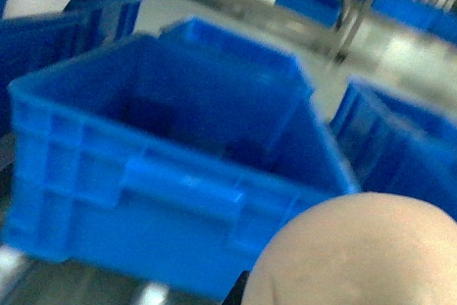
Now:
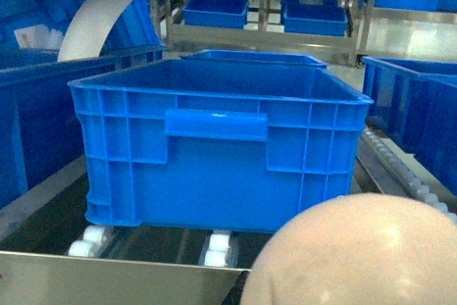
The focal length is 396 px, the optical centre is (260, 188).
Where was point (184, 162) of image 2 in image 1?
[136, 211]
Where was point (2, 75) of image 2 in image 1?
out of view
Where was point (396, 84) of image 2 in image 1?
[373, 128]
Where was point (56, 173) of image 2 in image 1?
out of view
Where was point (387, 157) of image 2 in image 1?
hidden
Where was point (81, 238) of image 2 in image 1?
out of view
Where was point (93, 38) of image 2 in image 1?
out of view
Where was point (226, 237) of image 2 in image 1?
[162, 293]
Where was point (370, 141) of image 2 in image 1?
hidden
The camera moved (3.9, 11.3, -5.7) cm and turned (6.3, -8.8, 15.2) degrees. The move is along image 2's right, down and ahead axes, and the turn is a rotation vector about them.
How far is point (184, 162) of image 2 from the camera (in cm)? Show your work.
Same point in image 1: (136, 211)
Lens distortion: small
With the camera's turn undone = (136, 211) rotated by (-6.3, 8.8, -15.2) degrees = (214, 277)
Disparity in y = 277 - 162 = 115 px
Pixels from centre = 277 - 188 = 89 px
Depth = (focal length * move down - pixels from centre * move ahead) / disparity = (396 * 11.3 - 89 * (-5.7)) / 115 = (4474.8 - (-507.3)) / 115 = 4982.1 / 115 = 43.3 cm
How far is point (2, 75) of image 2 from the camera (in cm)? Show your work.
Same point in image 1: out of view, so can't triangulate
Depth ≈ 43.0 cm
